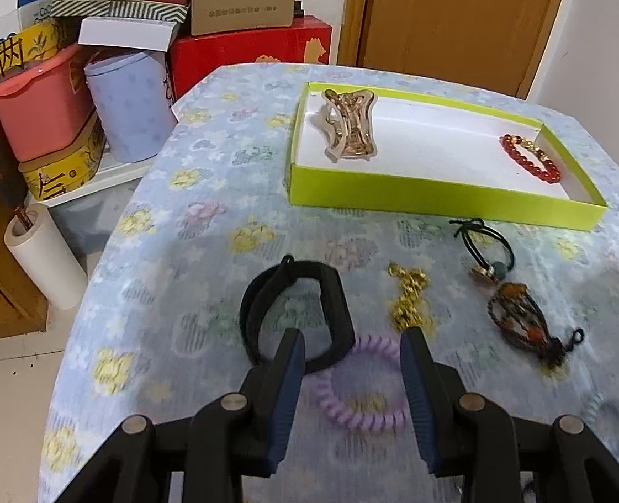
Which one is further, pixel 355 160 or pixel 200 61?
pixel 200 61

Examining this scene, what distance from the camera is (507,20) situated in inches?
34.79

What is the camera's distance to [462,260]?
210 millimetres

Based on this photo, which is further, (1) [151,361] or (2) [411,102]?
(2) [411,102]

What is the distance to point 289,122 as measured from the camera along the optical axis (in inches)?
12.43

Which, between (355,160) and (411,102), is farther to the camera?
(411,102)

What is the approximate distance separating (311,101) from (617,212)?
36.6cm

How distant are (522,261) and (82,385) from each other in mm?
293

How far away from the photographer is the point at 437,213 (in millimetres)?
233

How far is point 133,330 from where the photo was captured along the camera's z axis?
0.169 m

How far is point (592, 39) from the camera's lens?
0.804 meters

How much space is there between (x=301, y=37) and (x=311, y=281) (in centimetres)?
74.7

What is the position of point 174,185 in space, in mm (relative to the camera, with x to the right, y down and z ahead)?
(-107, -51, 250)

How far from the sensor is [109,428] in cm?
13.2

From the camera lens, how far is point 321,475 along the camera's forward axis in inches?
4.99

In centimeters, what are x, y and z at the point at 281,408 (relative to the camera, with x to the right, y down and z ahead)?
(-0.8, 4.2, 8.4)

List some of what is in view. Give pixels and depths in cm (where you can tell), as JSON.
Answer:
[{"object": "green tray", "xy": [433, 196], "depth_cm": 22.1}, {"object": "black band", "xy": [298, 312]}, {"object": "purple coil tie", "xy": [359, 389]}]

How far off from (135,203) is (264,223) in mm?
105
